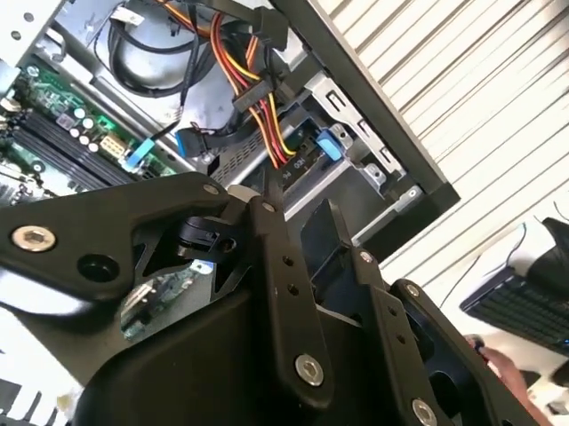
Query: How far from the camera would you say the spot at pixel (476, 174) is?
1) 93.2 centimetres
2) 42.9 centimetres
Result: 2) 42.9 centimetres
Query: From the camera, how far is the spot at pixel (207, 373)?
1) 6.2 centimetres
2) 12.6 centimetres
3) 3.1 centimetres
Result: 1) 6.2 centimetres
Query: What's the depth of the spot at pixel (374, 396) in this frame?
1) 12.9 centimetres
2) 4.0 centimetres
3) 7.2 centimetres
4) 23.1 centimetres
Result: 3) 7.2 centimetres
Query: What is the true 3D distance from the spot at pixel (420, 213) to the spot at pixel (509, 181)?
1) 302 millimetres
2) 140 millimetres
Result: 1) 302 millimetres
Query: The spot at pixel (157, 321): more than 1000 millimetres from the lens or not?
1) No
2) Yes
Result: 1) No
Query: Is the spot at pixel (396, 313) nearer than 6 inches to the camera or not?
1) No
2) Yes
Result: 2) Yes
